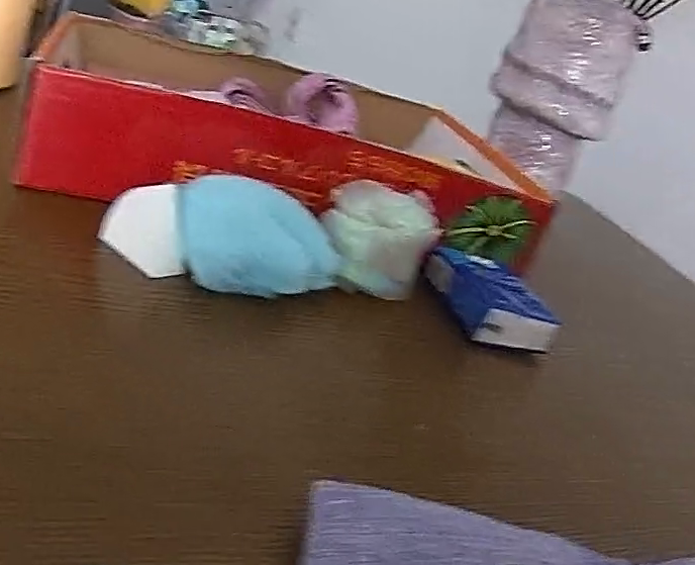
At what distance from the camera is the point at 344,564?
204 millimetres

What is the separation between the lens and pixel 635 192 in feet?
3.014

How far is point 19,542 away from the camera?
180 millimetres

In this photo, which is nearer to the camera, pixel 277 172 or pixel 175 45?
pixel 277 172

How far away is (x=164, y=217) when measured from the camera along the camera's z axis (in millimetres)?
348

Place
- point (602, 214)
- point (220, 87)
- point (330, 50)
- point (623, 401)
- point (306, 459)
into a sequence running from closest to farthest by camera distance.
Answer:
point (306, 459)
point (623, 401)
point (220, 87)
point (602, 214)
point (330, 50)

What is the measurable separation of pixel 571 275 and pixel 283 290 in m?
0.334

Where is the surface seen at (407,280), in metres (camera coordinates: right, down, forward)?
(0.032, -0.001, 0.400)

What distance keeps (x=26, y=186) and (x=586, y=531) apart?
32.7cm

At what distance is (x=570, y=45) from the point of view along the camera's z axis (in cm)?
71.9

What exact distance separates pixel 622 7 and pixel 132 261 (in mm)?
584

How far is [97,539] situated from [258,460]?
7.1cm

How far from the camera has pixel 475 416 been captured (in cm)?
33.2

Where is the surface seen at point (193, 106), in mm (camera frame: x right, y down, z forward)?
(-79, -94, 386)

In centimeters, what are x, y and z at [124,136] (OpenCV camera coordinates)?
(-11.6, -7.9, 38.5)

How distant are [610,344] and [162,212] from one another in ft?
1.027

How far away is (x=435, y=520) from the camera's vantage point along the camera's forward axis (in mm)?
229

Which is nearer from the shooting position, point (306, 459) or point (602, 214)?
point (306, 459)

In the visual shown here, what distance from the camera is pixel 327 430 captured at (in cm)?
28.2

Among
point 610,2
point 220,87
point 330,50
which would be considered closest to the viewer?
point 220,87

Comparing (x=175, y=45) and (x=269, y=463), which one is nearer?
(x=269, y=463)

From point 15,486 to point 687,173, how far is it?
0.846 metres

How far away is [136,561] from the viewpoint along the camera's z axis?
0.190 meters
